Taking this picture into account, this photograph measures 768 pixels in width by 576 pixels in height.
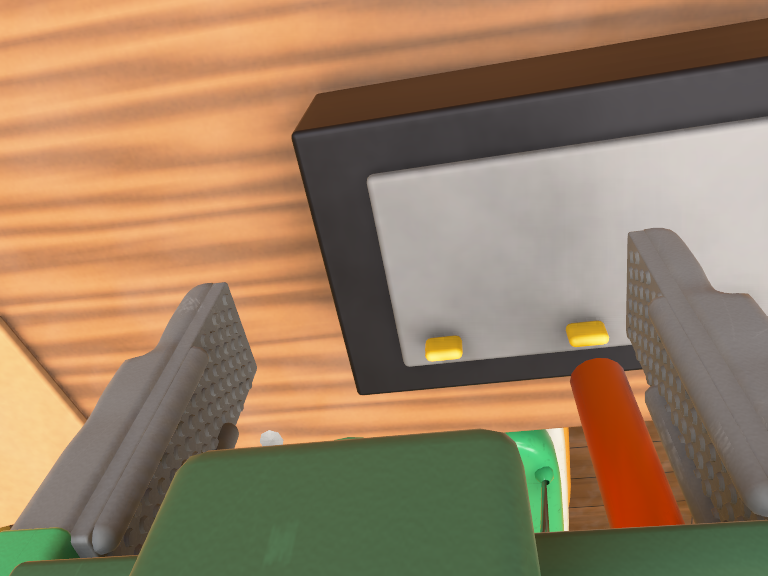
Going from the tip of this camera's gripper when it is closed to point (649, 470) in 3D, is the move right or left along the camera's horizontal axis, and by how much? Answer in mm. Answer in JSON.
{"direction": "right", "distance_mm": 52}

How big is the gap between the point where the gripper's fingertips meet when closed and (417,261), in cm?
4.0

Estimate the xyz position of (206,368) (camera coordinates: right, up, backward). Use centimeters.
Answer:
(-3.9, -1.8, -14.1)

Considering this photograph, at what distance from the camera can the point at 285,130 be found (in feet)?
0.757

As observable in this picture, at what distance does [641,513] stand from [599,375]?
4.7 cm

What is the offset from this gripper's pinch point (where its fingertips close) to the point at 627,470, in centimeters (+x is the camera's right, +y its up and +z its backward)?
(4.7, -3.9, 0.8)

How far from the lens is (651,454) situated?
155mm

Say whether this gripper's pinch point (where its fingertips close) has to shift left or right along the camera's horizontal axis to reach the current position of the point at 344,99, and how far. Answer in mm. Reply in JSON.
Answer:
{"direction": "left", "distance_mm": 23}

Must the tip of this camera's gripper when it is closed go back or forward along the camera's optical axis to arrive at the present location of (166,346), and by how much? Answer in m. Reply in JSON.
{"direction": "back", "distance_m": 0.023}

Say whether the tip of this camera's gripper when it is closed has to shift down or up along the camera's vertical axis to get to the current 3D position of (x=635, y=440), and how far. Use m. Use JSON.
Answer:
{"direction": "down", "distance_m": 0.033}

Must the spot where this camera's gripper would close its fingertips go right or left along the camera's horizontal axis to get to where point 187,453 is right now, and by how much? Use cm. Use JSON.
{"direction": "left", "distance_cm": 5.0}

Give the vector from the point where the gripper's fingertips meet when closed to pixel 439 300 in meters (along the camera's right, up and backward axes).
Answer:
(0.007, 0.000, -0.045)

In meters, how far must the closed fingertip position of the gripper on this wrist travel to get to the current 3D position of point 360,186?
0.050

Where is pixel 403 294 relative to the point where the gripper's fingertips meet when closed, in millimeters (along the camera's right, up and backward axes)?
(-4, 2, -45)

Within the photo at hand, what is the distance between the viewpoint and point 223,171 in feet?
0.790

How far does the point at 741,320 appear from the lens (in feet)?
0.357

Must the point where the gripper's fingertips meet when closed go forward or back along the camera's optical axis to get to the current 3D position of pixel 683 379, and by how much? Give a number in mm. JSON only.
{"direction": "back", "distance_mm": 53}

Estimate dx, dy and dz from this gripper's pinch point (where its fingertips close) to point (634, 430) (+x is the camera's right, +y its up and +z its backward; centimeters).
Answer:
(5.3, -3.2, -0.3)

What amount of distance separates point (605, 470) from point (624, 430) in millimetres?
12
